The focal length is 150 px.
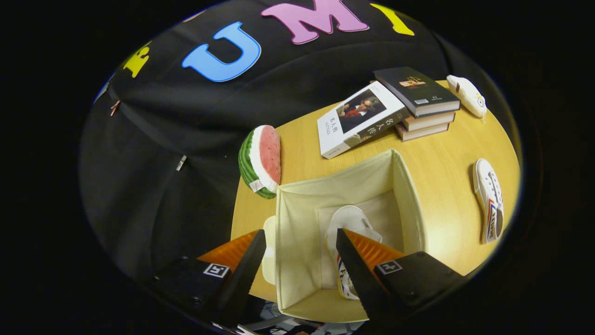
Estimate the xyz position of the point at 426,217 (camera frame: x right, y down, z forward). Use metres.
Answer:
(0.278, 0.112, 0.241)

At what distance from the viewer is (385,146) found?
36.9 cm

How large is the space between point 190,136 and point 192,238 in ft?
2.221

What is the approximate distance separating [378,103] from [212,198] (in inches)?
39.43

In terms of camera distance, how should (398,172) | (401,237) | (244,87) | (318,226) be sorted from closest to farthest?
(398,172), (401,237), (318,226), (244,87)

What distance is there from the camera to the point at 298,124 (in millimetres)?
620

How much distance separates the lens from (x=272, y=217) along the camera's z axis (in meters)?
0.470

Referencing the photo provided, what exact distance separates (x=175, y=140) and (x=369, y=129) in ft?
3.314

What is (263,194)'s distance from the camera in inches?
18.60

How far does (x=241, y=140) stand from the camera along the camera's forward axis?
2.603 ft

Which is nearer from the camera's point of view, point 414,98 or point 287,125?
point 414,98

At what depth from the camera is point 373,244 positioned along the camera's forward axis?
0.105 metres

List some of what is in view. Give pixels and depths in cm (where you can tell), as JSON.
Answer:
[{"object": "white toy", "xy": [467, 95]}, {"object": "watermelon-slice cushion", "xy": [260, 160], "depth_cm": 46.1}, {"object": "cream fabric storage box", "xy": [404, 186], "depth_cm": 17.6}]

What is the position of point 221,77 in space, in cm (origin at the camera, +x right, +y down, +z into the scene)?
(-34.9, -48.4, 46.7)

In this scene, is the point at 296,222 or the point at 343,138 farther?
the point at 343,138

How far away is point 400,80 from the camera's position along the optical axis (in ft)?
0.960

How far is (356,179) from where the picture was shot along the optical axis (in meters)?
0.230

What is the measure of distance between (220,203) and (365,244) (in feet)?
3.153
